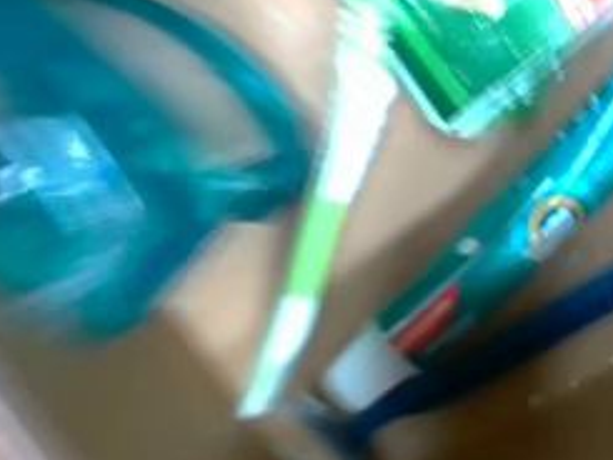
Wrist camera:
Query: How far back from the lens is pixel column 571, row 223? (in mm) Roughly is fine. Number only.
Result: 224
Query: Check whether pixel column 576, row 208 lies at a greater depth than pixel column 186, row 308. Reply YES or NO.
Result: NO
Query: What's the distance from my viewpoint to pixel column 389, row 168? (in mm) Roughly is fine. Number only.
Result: 235
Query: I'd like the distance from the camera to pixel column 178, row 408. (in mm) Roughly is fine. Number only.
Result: 225
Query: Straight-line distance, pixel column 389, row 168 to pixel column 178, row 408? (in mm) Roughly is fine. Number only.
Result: 90
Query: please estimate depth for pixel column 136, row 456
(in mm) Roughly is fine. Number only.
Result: 195
